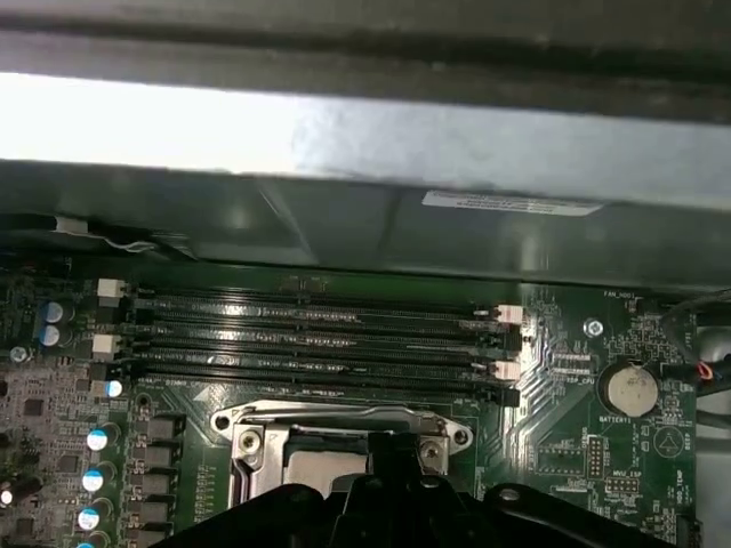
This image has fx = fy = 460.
<question>Quick check: how far is the cpu at (321, 468) from the cover at (272, 454), in m?</question>
<answer>The distance from the cpu at (321, 468) to the cover at (272, 454) is 0.019 meters.</answer>
<question>How far away from the viewer does pixel (225, 333) sit, in m?</question>
<answer>The z-distance from the camera to pixel (225, 333) is 0.179 meters.</answer>
<question>Tell me the distance from the camera to the cover at (272, 454). Use m.</question>
<answer>In this image, the depth of the cover at (272, 454) is roughly 0.170 meters.</answer>
